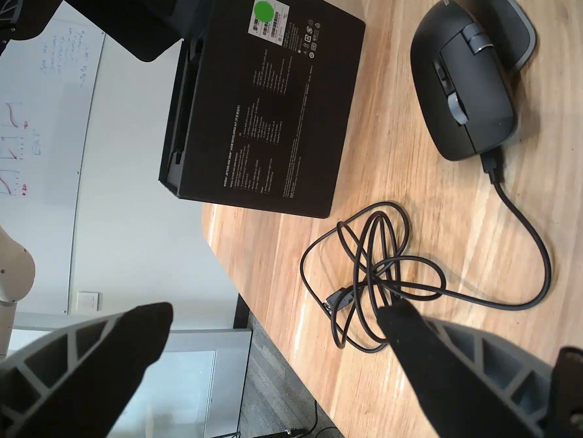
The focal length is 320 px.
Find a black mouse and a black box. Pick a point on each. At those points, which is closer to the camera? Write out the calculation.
Black mouse: pixel (475, 39), depth ≈ 15.4 cm
Black box: pixel (264, 90), depth ≈ 27.6 cm
Comparison: 15.4 < 27.6
Closer: black mouse
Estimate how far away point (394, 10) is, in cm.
27.1
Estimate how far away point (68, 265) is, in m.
1.841
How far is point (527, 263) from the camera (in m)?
0.157
